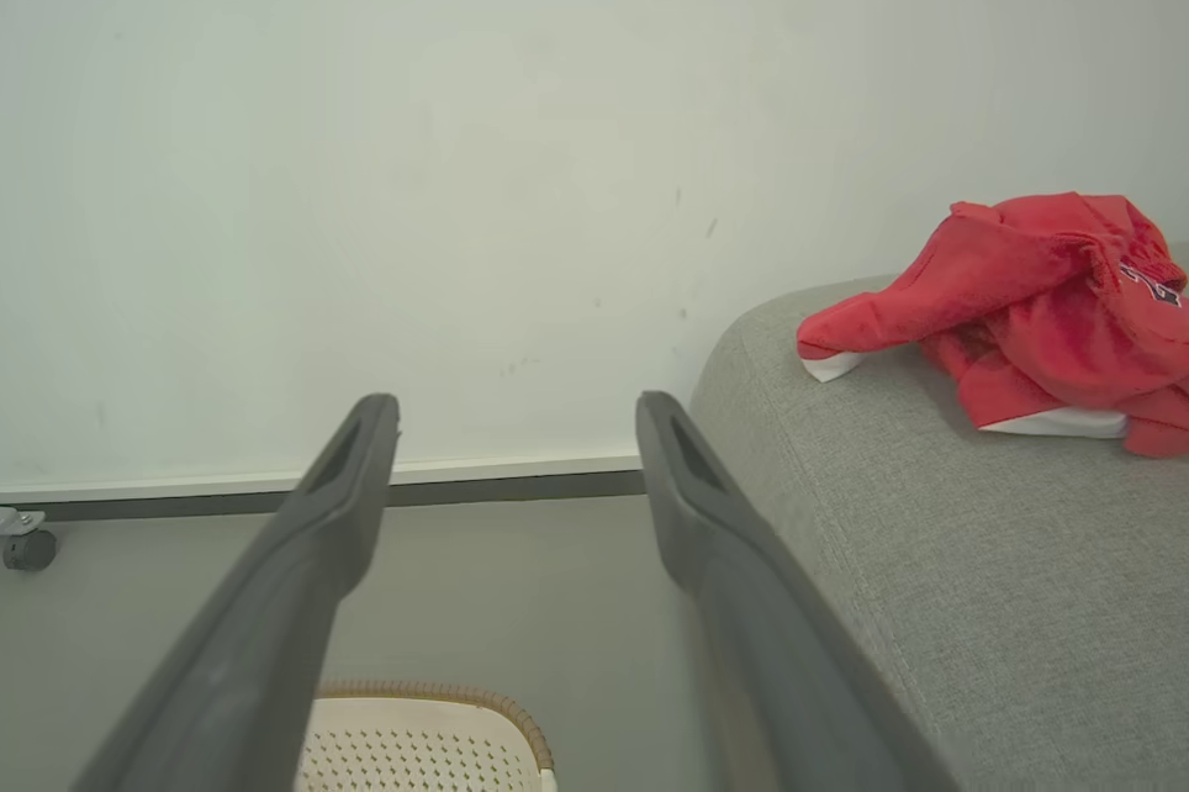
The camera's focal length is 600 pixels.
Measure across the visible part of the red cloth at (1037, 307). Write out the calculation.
Physical size ≈ 10.6 cm
Edges: (1019, 416), (1056, 195)
Apparent size = √((1056 - 1019)² + (416 - 195)²) = 224 px
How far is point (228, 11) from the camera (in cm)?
53.3
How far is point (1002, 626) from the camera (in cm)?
21.9
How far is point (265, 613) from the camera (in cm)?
7.2
